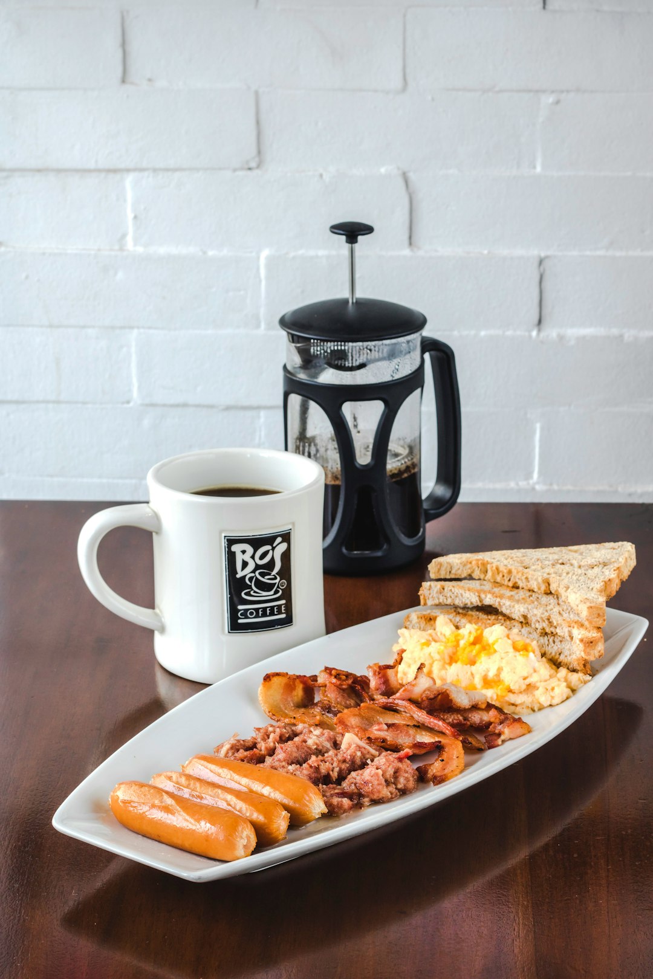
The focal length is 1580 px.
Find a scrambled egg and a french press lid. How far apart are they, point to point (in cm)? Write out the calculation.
Scrambled egg: pixel (487, 665), depth ≈ 75.7 cm
French press lid: pixel (354, 307), depth ≈ 89.6 cm
Difference in the image plane ≈ 19.7 cm
Depth difference = 89.6 - 75.7 = 13.9 cm
Straight-line distance = √(difference in the image plane² + depth difference²) = √(19.7² + 13.9²) = 24.1 cm
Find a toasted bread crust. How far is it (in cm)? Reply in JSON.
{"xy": [550, 573], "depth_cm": 83.2}
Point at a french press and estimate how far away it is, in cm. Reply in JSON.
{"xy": [370, 421], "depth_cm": 93.0}
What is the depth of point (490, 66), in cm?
118.9
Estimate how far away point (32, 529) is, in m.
0.994
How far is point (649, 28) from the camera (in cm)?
117.3
